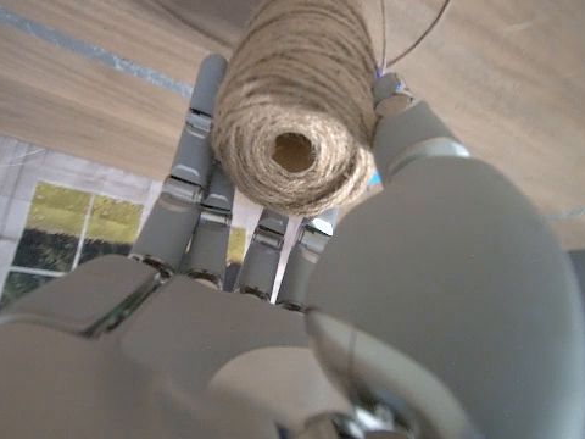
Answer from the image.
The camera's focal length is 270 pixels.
depth to pixel (x=480, y=105)	25 centimeters
camera proximity pixel (x=573, y=68) vs pixel (x=11, y=271)	Pixel (x=573, y=68)
direct distance pixel (x=573, y=68)–pixel (x=63, y=174)	60 centimeters
range delta pixel (x=63, y=174) minus pixel (x=22, y=16)	21 centimeters
pixel (x=390, y=38) depth estimate	20 centimeters
distance from camera to pixel (x=105, y=132)	35 centimeters
